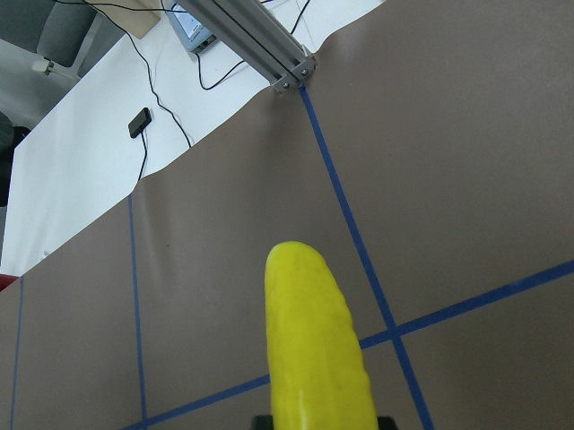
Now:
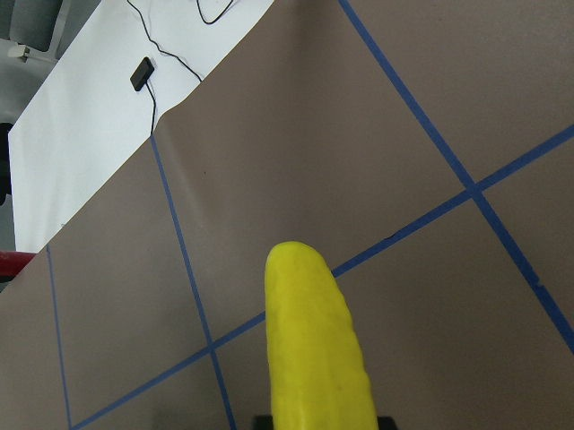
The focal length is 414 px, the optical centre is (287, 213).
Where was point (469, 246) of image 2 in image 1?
[381, 387]
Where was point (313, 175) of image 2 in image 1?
[259, 275]
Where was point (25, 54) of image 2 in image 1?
[49, 68]
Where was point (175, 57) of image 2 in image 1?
[171, 114]
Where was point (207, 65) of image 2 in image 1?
[198, 129]
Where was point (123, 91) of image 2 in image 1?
[120, 135]
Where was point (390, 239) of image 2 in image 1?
hidden
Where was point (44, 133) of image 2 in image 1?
[45, 157]
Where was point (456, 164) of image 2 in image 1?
[382, 301]
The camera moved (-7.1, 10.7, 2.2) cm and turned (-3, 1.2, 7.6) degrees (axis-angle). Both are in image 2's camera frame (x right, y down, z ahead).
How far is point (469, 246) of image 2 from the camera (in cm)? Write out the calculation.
Same point in image 1: (381, 387)
Lens distortion: small
Without the rotation = (381, 387) rotated by (3, -1.2, -7.6) degrees = (390, 348)
Parallax in y = 348 - 246 = 102 px
Pixels from centre = 348 - 213 = 135 px
Depth = (focal length * move down - pixels from centre * move ahead) / parallax = (414 * 10.7 - 135 * 2.2) / 102 = (4429.8 - 297) / 102 = 4132.8 / 102 = 40.5 cm
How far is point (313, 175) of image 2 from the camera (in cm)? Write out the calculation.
Same point in image 1: (259, 275)
Lens distortion: small
Without the rotation = (259, 275) rotated by (3, -1.2, -7.6) degrees = (257, 257)
Parallax in y = 257 - 175 = 82 px
Pixels from centre = 257 - 213 = 44 px
Depth = (focal length * move down - pixels from centre * move ahead) / parallax = (414 * 10.7 - 44 * 2.2) / 82 = (4429.8 - 96.8) / 82 = 4333 / 82 = 52.8 cm
